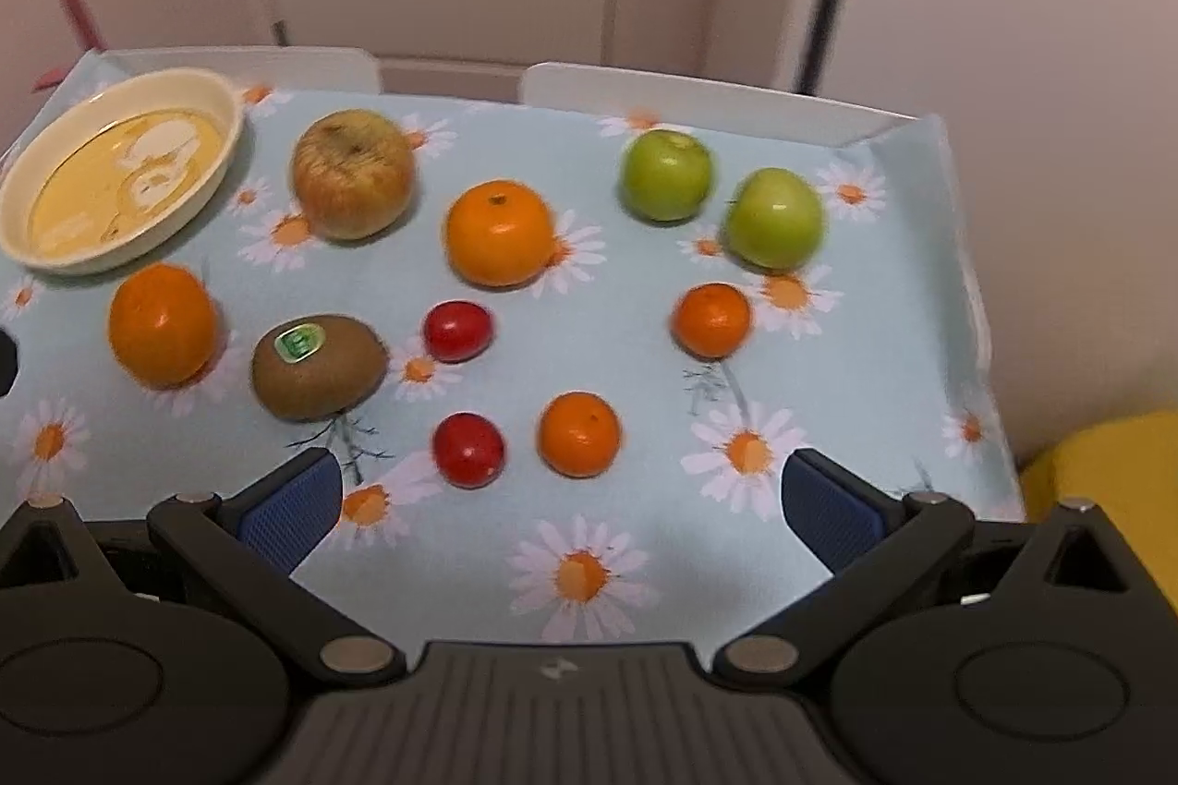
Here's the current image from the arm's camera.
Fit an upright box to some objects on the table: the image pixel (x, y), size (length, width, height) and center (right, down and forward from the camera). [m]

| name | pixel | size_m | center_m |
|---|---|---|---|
| red cherry tomato | [468, 451] | [0.030, 0.028, 0.024] | [-0.051, 0.029, 0.295] |
| orange fruit | [579, 435] | [0.034, 0.030, 0.029] | [-0.005, 0.022, 0.298] |
| brown kiwi | [318, 367] | [0.061, 0.040, 0.038] | [-0.122, -0.005, 0.302] |
| orange fruit | [163, 325] | [0.055, 0.049, 0.048] | [-0.210, -0.021, 0.301] |
| orange fruit | [710, 321] | [0.036, 0.027, 0.031] | [0.058, -0.030, 0.331] |
| red cherry tomato | [455, 331] | [0.033, 0.021, 0.025] | [-0.062, -0.025, 0.325] |
| orange fruit | [499, 234] | [0.053, 0.045, 0.041] | [-0.046, -0.077, 0.346] |
| green apple | [774, 220] | [0.050, 0.035, 0.048] | [0.100, -0.087, 0.356] |
| green apple | [666, 175] | [0.048, 0.033, 0.046] | [0.043, -0.115, 0.371] |

